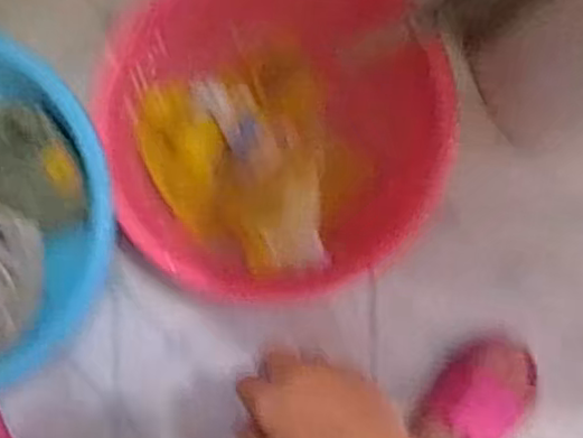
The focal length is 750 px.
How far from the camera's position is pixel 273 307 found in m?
0.827

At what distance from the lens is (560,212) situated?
2.806ft

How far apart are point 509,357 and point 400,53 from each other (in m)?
0.343

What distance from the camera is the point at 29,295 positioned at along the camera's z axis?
80.7cm

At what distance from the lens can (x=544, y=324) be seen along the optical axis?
839 mm

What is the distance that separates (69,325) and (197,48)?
338 mm

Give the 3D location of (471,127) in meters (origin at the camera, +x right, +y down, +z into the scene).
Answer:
(0.196, -0.098, 0.859)

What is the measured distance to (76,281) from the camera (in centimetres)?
81.4

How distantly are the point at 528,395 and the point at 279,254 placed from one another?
12.57 inches

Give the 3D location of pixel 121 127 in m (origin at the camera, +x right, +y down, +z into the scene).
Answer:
(-0.174, -0.092, 0.768)

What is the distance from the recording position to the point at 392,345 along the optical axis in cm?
85.4

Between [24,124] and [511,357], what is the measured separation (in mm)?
583

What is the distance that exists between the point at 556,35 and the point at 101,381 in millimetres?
620

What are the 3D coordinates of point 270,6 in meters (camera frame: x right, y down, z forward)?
(-0.025, -0.222, 0.823)

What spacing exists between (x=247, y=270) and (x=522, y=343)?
31.2 centimetres

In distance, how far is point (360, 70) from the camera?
0.817 m

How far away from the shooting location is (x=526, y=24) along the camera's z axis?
2.719 feet

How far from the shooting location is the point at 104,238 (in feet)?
2.448
